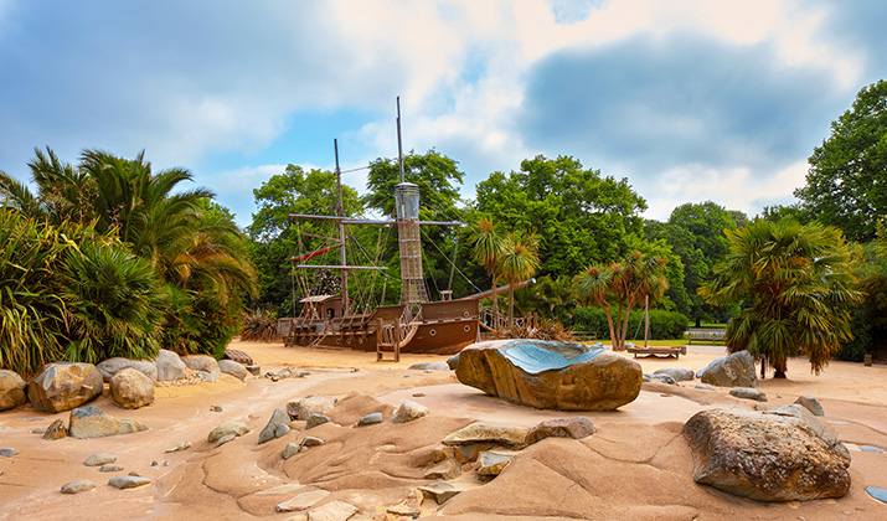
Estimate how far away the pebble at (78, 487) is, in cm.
532.8
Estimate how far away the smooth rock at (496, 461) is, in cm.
466.0
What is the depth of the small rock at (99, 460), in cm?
633.2
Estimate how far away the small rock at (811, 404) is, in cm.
696.9
